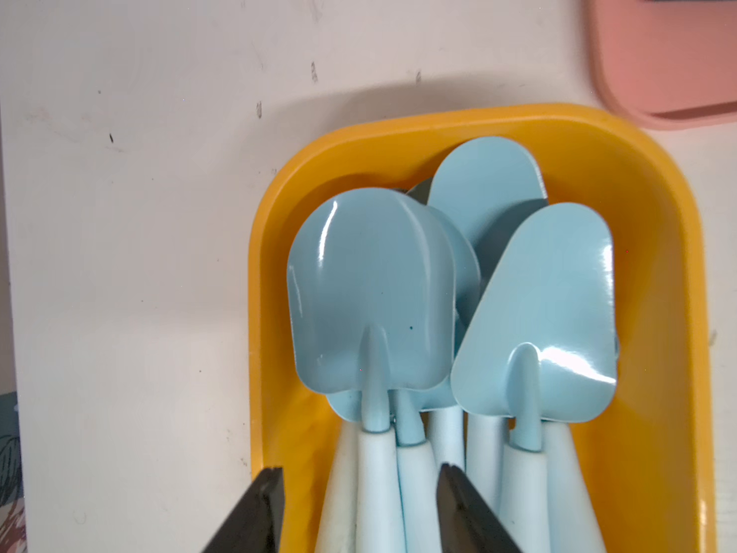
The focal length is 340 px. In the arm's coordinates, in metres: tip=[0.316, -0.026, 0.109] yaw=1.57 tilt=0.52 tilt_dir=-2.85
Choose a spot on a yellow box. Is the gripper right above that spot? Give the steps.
Yellow box: at (653, 360)
Spot straight below the gripper: (380, 413)
Offset right in the picture ~ 0.104 m
Offset up in the picture ~ 0.026 m
Picture right, in the arm's axes = (cos(yaw), sin(yaw)) = (cos(1.57), sin(1.57)) = (0.001, 1.000)
Picture up, in the arm's axes = (-sin(yaw), cos(yaw)) = (-1.000, 0.001)
Move = offset right * picture right + offset up * picture up = 0.104 * (0.001, 1.000) + 0.026 * (-1.000, 0.001) = (-0.026, 0.104) m
Goal = tip + move = (0.316, -0.026) + (-0.026, 0.104) = (0.290, 0.078) m
Distance to move = sqrt((-0.026)**2 + 0.104**2) = 0.107 m
Lined up (within 0.02 m)? 0.107 >= 0.02, so no
